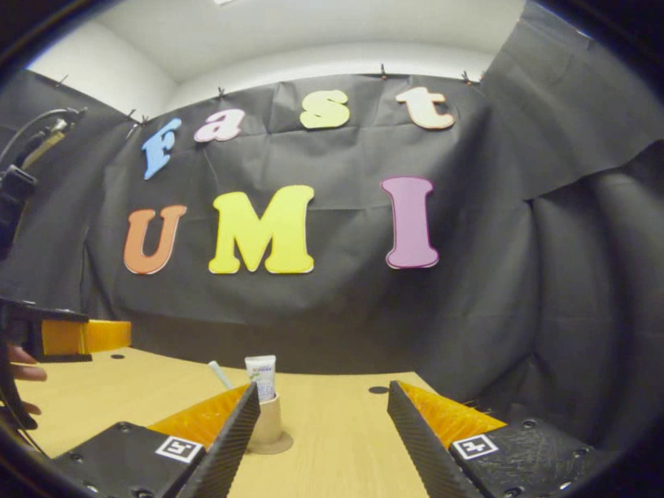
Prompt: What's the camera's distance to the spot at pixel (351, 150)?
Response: 0.890m

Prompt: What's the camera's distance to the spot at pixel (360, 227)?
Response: 0.793m

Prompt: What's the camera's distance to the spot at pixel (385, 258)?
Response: 0.753m

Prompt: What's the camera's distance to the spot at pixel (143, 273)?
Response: 0.857m

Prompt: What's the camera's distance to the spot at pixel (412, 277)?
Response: 0.732m

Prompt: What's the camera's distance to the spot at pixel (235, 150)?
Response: 0.948m

